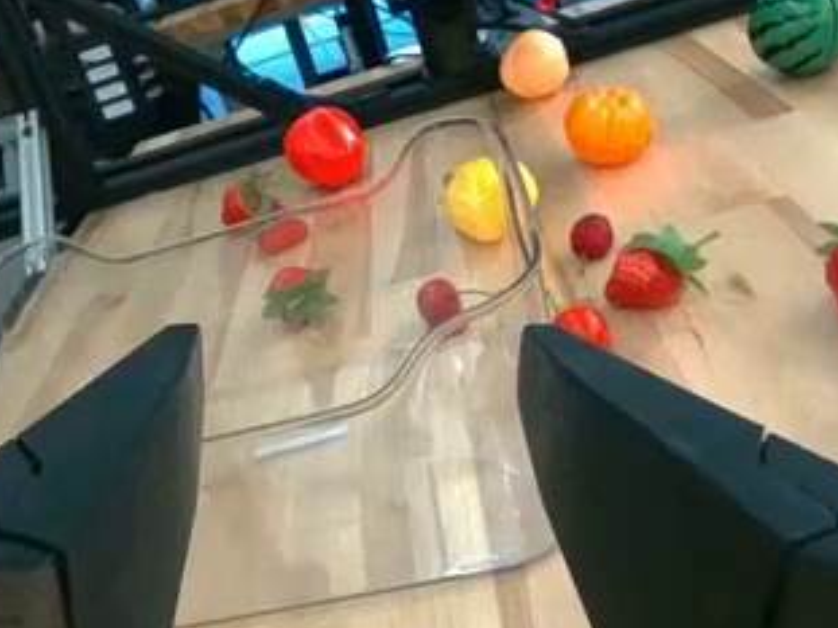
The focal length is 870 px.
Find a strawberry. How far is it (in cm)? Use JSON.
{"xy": [661, 260], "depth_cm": 38.8}
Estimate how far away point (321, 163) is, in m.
0.647
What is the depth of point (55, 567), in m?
0.055
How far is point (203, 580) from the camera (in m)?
0.336
